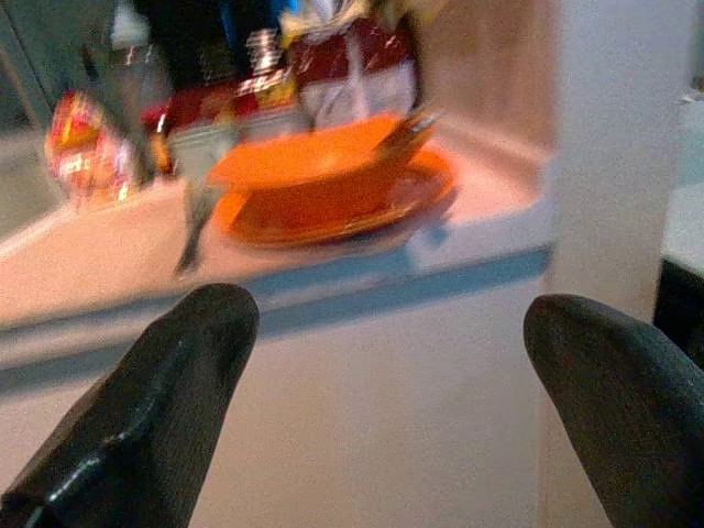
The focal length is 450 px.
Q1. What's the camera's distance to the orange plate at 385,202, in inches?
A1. 12.2 inches

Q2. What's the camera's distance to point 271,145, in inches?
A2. 15.6 inches

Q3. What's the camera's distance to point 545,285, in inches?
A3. 13.3 inches

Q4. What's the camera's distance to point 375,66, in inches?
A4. 22.2 inches

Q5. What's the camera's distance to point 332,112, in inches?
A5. 23.0 inches

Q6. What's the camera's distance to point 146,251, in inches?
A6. 14.1 inches

